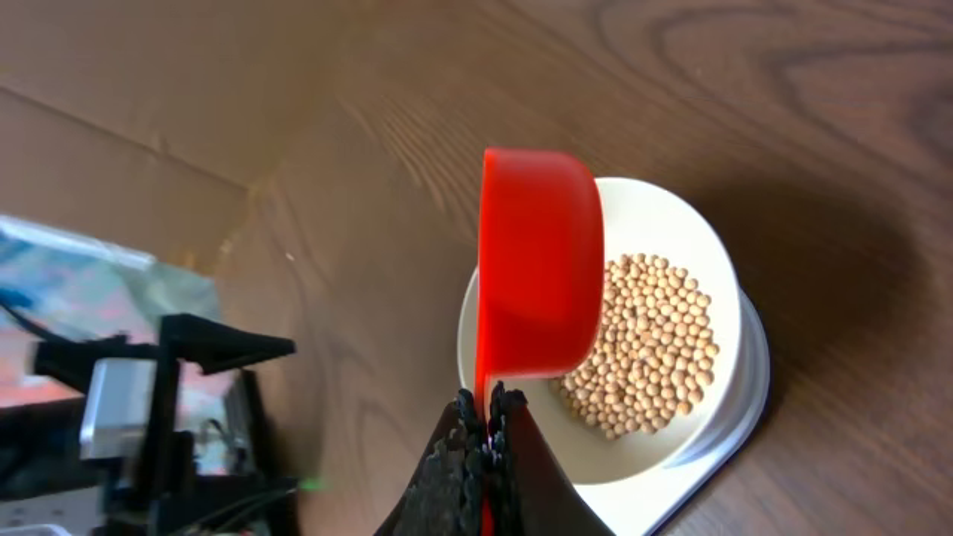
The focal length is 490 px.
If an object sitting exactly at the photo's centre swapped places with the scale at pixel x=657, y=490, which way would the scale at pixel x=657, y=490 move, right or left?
Left.

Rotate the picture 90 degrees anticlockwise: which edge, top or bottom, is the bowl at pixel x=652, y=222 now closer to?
Top.

